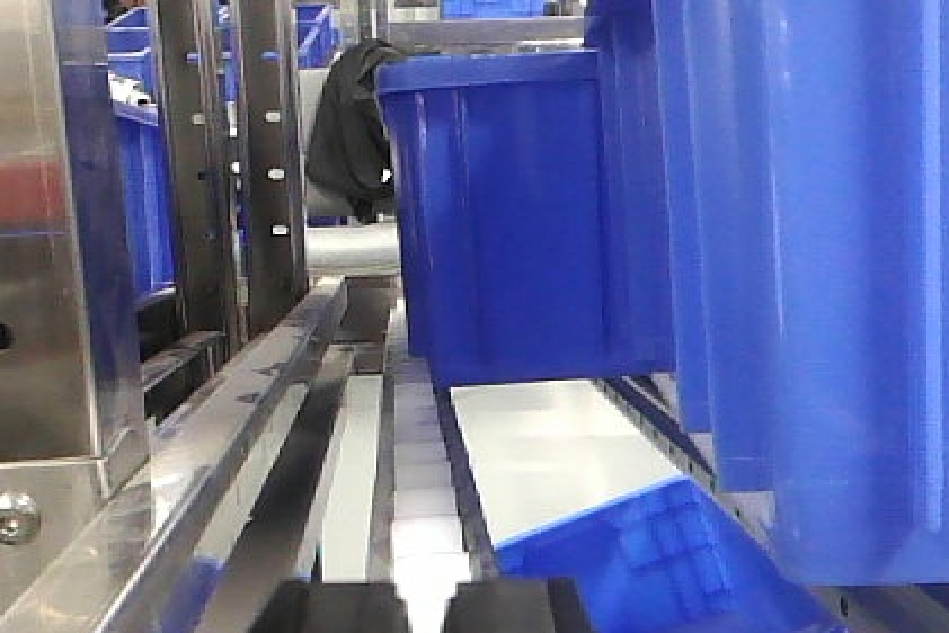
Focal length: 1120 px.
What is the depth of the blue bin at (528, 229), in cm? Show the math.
Physical size ≈ 17.0 cm
Edge pixels: (515, 56), (540, 380)
Size in the image = √((540 - 515)² + (380 - 56)²) = 325 px
Distance from the camera = focal length · physical size / size in the image = 1120 · 17.0 / 325 = 58.6 cm
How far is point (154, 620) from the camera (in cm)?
25.9
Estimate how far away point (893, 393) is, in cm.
24.9
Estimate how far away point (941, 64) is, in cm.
23.2
